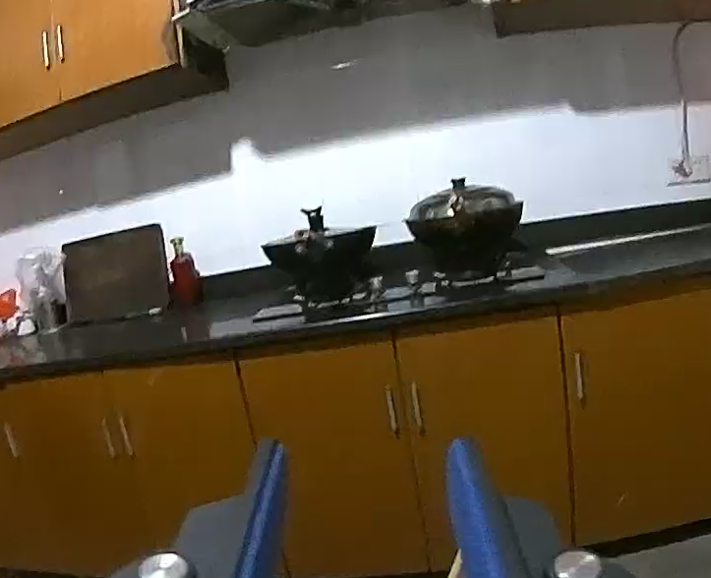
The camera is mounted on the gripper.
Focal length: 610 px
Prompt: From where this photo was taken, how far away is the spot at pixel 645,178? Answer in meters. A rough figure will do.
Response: 1.77 meters

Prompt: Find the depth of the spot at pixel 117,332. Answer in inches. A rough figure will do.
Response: 68 inches

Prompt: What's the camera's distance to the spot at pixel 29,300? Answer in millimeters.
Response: 1992 millimeters

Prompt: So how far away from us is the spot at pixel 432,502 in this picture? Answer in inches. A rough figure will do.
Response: 56 inches

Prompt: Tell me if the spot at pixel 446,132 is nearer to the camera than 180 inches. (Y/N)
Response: Y

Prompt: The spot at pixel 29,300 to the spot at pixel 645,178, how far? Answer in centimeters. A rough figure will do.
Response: 218 centimeters

